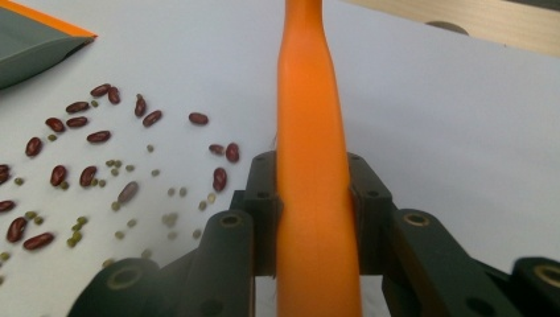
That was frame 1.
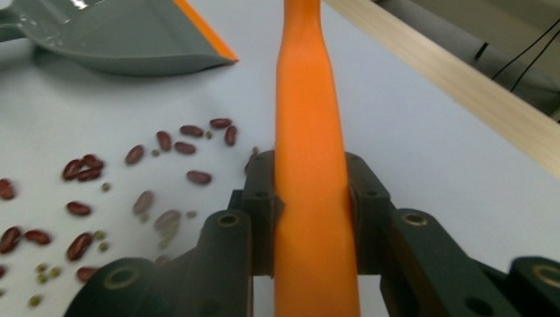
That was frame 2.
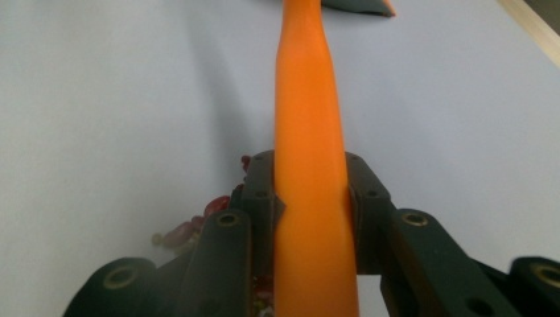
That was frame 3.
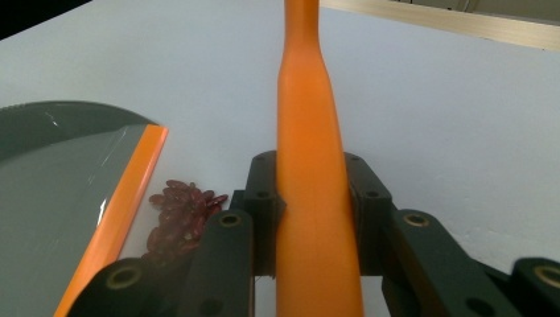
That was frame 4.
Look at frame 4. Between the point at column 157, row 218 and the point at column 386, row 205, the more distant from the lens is the point at column 157, row 218.
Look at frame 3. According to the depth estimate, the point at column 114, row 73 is 18.0 cm from the camera.
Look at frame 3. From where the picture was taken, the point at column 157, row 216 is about 14.0 cm away.
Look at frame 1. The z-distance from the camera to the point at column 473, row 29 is 26.9 cm.
